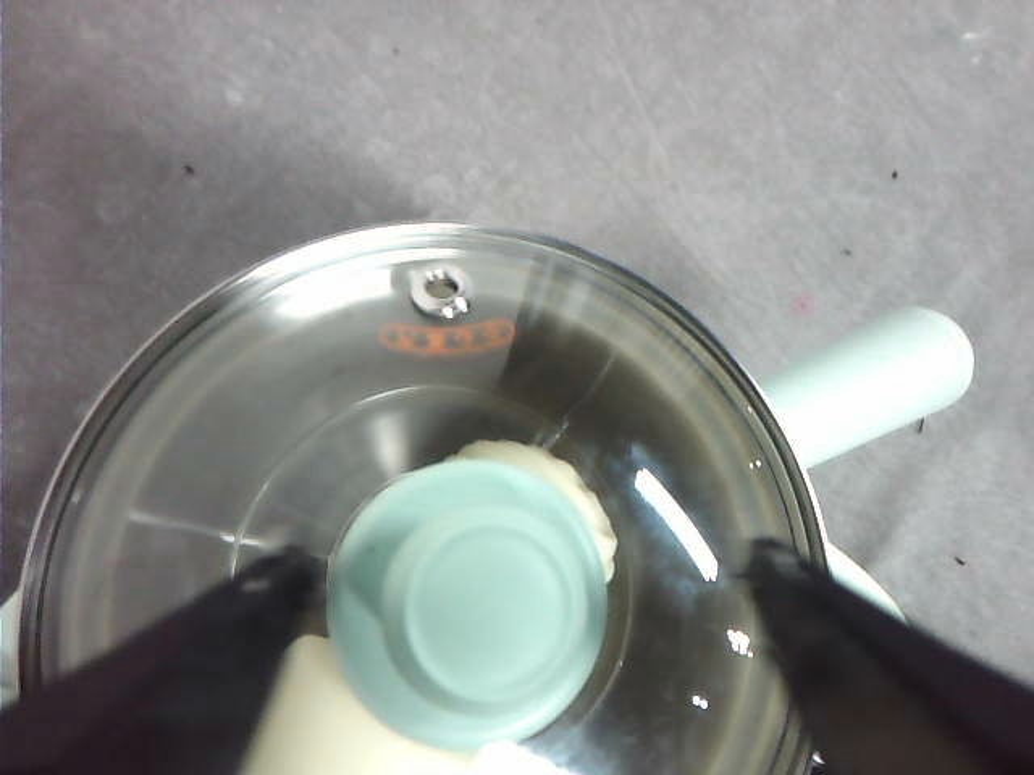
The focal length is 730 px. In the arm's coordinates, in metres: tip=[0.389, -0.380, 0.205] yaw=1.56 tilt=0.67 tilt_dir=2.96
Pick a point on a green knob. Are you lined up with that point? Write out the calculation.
Green knob: at (477, 599)
Where the gripper would land if lowered vertically: (534, 564)
Error right in the image ≈ -0.011 m
Error up in the image ≈ -0.005 m
Image right, in the arm's axes = (cos(yaw), sin(yaw)) = (cos(1.56), sin(1.56)) = (0.011, 1.000)
Image up, in the arm's axes = (-sin(yaw), cos(yaw)) = (-1.000, 0.011)
Move = error right × image right + error up × image up = -0.011 × (0.011, 1.000) + (-0.005) × (-1.000, 0.011) = (0.005, -0.011) m
New position = tip + move = (0.389, -0.380) + (0.005, -0.011) = (0.394, -0.391) m
Length of the move = √(0.005² + (-0.011)²) = 0.012 m
Lined up (within 0.02 m)? 0.012 < 0.02, so yes
